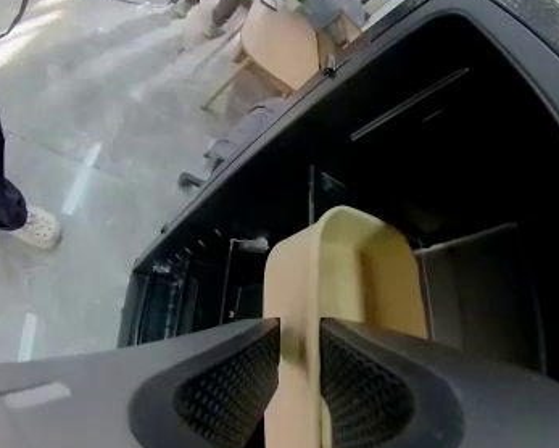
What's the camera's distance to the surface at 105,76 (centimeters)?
roughly 92.6 cm
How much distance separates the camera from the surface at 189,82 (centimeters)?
roughly 118.4 cm
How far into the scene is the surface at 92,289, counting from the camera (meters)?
roughly 0.731 m
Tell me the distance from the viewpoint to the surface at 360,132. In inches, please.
roughly 6.0 in
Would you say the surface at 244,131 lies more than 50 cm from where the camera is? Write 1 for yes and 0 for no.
1
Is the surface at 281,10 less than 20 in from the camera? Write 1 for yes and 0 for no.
0
